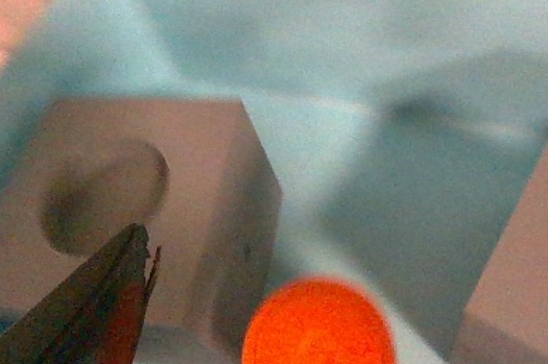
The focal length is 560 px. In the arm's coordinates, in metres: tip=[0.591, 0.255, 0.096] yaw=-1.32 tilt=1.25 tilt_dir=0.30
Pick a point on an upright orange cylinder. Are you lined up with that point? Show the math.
Upright orange cylinder: pixel (321, 357)
Spot straight below the gripper: (375, 358)
Offset right in the picture ~ -0.015 m
Offset up in the picture ~ 0.001 m
Picture right, in the arm's axes = (cos(yaw), sin(yaw)) = (cos(-1.32), sin(-1.32)) = (0.248, -0.969)
Picture up, in the arm's axes = (-sin(yaw), cos(yaw)) = (0.969, 0.248)
Move = offset right * picture right + offset up * picture up = -0.015 * (0.248, -0.969) + 0.001 * (0.969, 0.248) = (-0.003, 0.015) m
Goal = tip + move = (0.591, 0.255) + (-0.003, 0.015) = (0.588, 0.270) m
Length of the move = sqrt((-0.003)**2 + 0.015**2) = 0.015 m
Lined up (within 0.02 m)? 0.015 < 0.02, so yes
